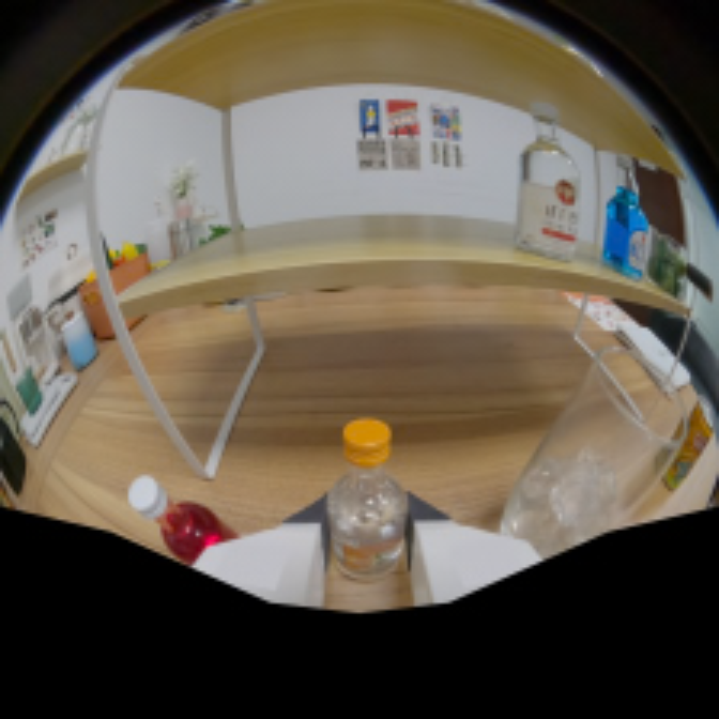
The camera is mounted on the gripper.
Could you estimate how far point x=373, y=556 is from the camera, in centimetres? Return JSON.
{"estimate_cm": 9.6}
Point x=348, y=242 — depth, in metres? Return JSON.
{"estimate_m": 0.133}
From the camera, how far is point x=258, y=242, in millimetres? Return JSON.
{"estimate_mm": 167}
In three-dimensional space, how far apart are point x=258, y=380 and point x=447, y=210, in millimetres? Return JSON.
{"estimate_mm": 1865}
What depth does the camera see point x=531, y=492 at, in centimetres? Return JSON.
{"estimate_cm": 10.6}
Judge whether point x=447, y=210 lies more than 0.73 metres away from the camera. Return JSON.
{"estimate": true}
